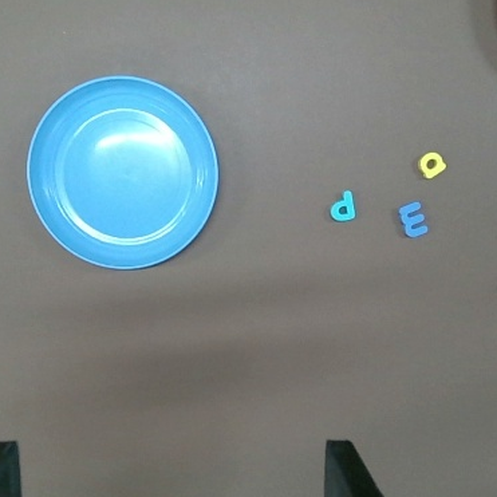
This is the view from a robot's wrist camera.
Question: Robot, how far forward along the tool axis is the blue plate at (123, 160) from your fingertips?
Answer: 40.3 centimeters

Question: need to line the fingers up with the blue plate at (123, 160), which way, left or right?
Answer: left

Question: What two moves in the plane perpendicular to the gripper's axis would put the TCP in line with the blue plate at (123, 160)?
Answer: 7.8 centimeters left, then 13.0 centimeters up

